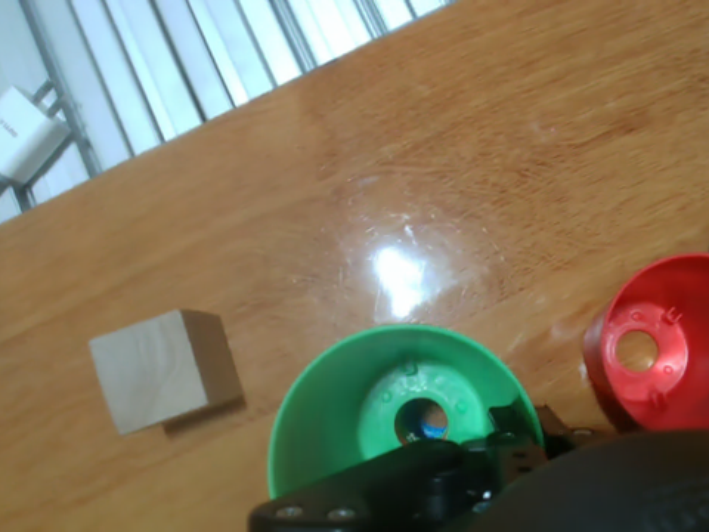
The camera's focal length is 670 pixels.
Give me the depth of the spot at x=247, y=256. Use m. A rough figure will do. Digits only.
0.38
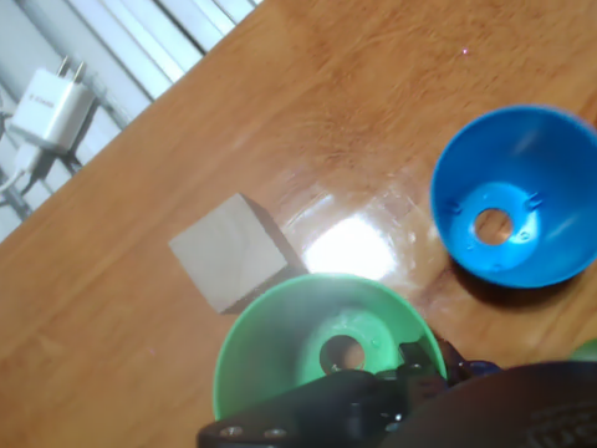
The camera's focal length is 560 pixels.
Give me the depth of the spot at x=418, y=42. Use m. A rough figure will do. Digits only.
0.34
